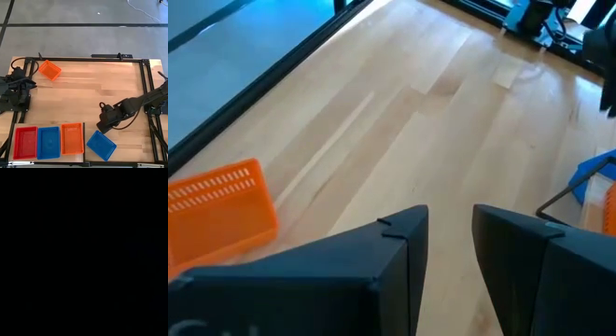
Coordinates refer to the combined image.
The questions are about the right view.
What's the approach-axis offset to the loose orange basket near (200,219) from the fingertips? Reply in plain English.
Counting only the direction the gripper points, the loose orange basket near (200,219) is ahead of the jaw tips by 257 millimetres.
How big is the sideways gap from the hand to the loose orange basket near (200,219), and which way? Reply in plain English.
The lateral shift required before the jaws line up with the loose orange basket near (200,219) is 307 millimetres left.
